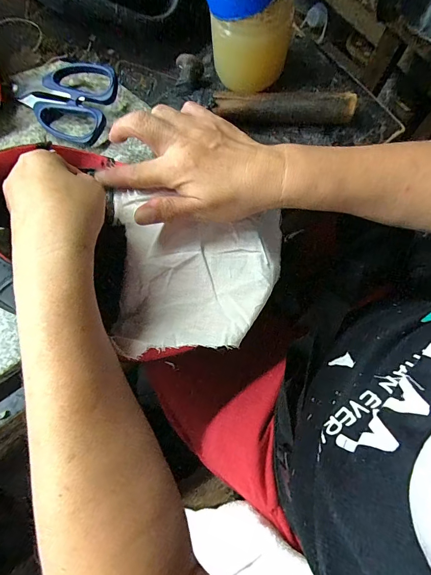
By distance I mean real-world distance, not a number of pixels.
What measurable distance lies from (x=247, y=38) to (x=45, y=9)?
0.286 metres

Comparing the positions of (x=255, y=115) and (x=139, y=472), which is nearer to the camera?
(x=139, y=472)

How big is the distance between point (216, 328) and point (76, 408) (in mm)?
117

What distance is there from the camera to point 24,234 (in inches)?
8.22

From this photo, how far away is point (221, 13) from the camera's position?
0.942 feet

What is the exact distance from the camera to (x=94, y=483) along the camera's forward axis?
175 mm

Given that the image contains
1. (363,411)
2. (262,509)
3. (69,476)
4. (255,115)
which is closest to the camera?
(69,476)

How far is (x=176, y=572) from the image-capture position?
184 millimetres

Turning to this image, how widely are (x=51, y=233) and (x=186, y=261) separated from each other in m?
0.118

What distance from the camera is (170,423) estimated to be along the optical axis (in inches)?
20.47

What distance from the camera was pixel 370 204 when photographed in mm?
283

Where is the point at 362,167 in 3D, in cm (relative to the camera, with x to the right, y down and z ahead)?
(11.6, -9.5, 26.9)

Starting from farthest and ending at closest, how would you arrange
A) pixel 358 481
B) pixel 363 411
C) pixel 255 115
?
pixel 255 115
pixel 363 411
pixel 358 481

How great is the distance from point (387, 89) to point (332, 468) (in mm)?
949

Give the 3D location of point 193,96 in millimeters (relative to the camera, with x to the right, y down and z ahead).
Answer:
(-22, -190, 339)

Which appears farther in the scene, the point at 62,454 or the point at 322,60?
the point at 322,60

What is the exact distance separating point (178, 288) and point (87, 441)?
0.482 ft

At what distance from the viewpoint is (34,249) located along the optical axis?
199mm

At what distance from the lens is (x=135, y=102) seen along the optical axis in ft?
1.154

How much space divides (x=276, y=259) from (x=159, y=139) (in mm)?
144

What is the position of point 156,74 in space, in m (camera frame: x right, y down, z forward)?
(-0.065, -0.235, 0.378)

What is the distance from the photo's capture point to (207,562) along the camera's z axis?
1.309 ft

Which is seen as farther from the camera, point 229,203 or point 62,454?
point 229,203
